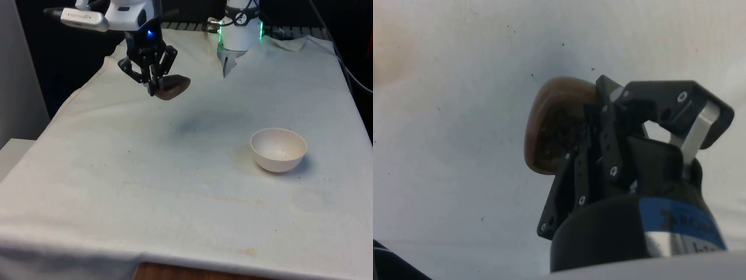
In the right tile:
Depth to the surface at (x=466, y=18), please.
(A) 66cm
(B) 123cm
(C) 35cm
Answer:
C
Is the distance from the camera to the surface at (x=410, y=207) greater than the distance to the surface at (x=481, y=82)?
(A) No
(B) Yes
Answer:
B
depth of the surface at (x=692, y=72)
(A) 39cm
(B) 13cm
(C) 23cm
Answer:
A
